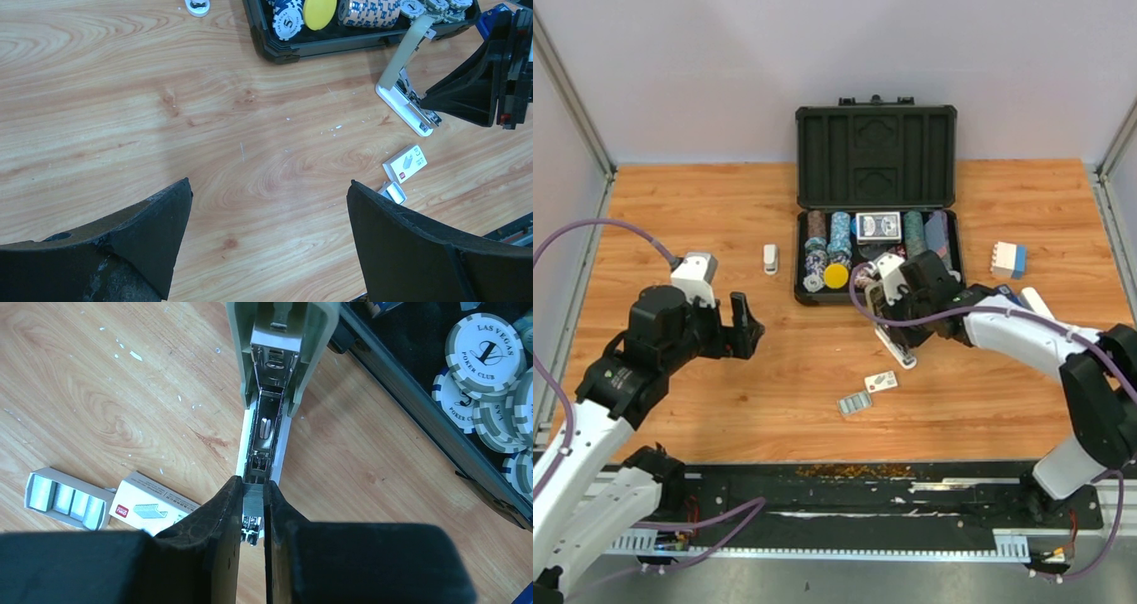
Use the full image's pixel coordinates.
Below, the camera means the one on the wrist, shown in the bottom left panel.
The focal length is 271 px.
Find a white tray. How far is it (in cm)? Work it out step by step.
Pixel: (66, 498)
Edges: (26, 483), (109, 515)
Span in the image = √((109 - 26)² + (515 - 483)²) = 89 px
Physical span ≈ 5.9 cm
Depth = focal length × physical span / span in the image = 271 × 5.9 / 89 = 18.0 cm
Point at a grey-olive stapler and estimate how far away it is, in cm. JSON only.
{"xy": [281, 346], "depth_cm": 6.9}
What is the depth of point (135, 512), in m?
0.184
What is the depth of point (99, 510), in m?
0.190
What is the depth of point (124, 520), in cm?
18.7
